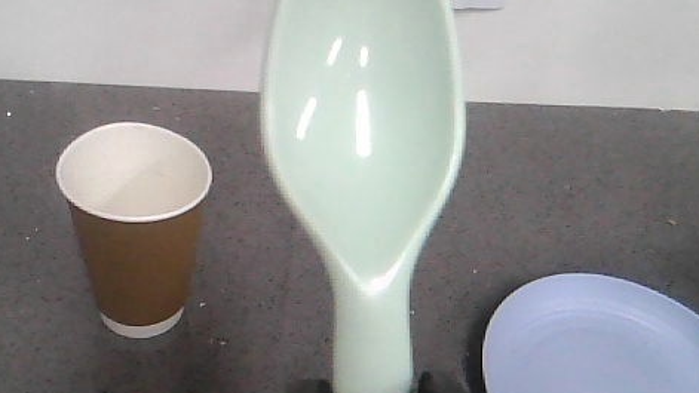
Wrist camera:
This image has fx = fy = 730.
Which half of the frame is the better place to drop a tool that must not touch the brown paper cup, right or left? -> right
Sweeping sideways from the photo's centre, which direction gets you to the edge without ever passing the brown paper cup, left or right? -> right
